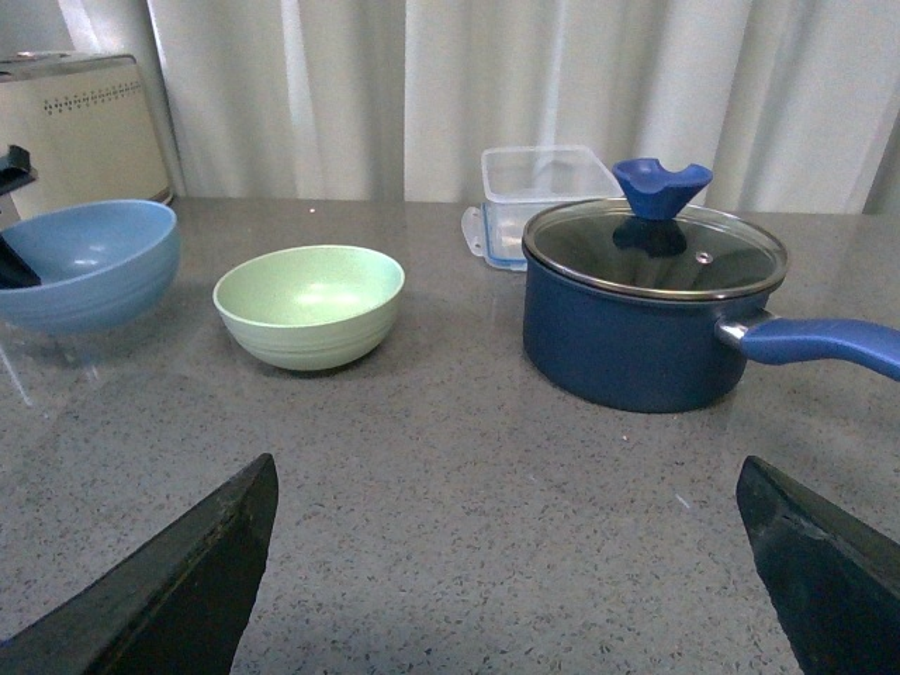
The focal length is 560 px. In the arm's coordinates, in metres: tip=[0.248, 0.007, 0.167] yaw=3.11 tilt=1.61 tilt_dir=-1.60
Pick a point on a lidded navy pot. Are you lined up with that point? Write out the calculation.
Lidded navy pot: at (633, 331)
Going straight down, the gripper lands: below the image
Error right in the image ≈ 0.094 m
Error up in the image ≈ 0.214 m
Image right, in the arm's axes = (cos(yaw), sin(yaw)) = (cos(3.11), sin(3.11)) = (-1.000, 0.032)
Image up, in the arm's axes = (-sin(yaw), cos(yaw)) = (-0.032, -1.000)
Move = error right * image right + error up * image up = 0.094 * (-1.000, 0.032) + 0.214 * (-0.032, -1.000) = (-0.101, -0.211) m
New position = tip + move = (0.248, 0.007) + (-0.101, -0.211) = (0.147, -0.204) m
Length of the move = sqrt((-0.101)^2 + (-0.211)^2) = 0.234 m
Lined up (within 0.02 m)? 0.234 >= 0.02, so no
